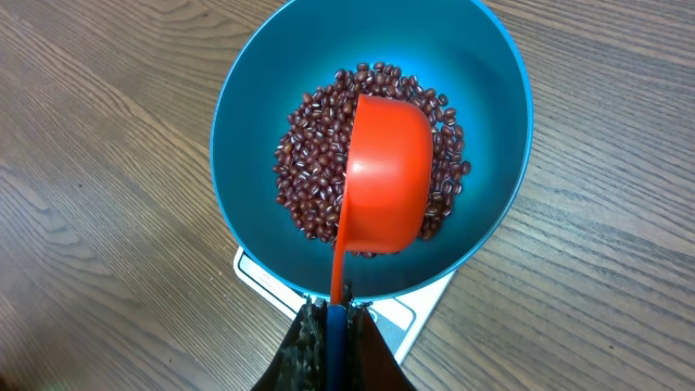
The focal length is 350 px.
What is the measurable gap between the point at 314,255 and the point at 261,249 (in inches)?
1.37

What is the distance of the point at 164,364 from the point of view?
0.325 m

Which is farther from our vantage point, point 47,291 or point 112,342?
point 47,291

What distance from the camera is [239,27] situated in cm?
33.8

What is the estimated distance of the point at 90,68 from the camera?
0.409m

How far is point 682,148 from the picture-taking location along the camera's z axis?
8.27 inches

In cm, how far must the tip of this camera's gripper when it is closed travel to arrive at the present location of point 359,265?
11.7

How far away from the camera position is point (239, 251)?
11.44 inches

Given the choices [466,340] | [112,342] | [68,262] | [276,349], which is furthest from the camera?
[68,262]

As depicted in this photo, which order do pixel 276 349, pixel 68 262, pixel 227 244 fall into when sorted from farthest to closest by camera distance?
1. pixel 68 262
2. pixel 227 244
3. pixel 276 349

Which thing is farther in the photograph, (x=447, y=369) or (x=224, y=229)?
(x=224, y=229)

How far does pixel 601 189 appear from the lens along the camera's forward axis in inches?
8.73

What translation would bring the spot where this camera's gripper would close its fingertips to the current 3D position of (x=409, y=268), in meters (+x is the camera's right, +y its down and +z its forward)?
(0.036, 0.006, 0.096)

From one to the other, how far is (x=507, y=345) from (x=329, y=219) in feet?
0.473

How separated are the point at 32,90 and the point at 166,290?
0.338 meters

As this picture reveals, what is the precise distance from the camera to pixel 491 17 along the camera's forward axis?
153 millimetres

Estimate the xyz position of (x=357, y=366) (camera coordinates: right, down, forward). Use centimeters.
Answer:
(0.2, 3.1, 6.2)

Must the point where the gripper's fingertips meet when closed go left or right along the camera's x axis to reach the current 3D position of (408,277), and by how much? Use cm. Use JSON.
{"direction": "right", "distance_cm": 3.2}

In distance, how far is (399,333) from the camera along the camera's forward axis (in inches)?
9.29

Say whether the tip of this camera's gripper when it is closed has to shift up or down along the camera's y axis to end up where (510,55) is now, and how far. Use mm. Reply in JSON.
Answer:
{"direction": "up", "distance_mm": 95}

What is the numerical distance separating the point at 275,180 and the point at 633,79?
9.47 inches

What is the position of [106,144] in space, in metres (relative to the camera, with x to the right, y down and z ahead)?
(-0.261, -0.054, 0.384)

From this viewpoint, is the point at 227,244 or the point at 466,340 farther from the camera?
the point at 227,244

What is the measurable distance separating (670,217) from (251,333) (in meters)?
0.306

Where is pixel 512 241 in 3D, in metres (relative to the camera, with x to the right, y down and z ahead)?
(0.113, 0.032, 0.236)

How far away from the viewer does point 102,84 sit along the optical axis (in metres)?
0.398

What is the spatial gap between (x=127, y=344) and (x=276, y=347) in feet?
0.552
